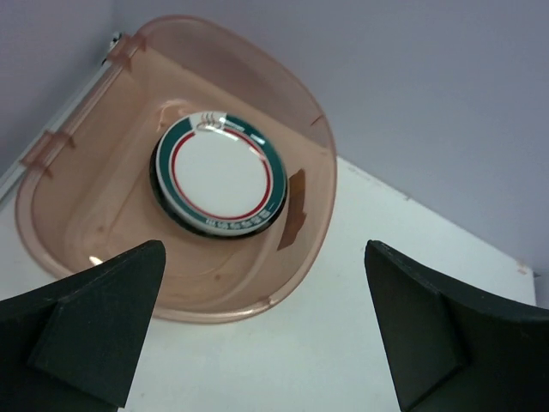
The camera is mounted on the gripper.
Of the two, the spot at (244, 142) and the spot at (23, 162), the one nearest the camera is the spot at (23, 162).
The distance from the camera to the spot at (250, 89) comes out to 0.581 metres.
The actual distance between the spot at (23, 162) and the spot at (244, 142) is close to 0.309 metres.
